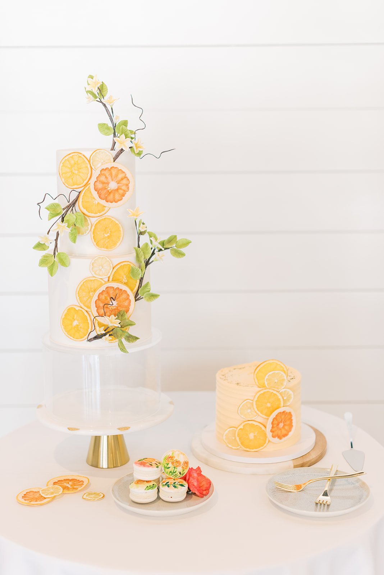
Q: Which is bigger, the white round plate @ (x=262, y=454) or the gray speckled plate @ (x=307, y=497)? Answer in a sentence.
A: my pick is the white round plate
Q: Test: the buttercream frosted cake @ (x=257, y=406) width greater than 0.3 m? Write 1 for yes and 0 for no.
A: 0
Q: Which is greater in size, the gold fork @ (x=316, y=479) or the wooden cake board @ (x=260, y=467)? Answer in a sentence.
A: The wooden cake board is the bigger object.
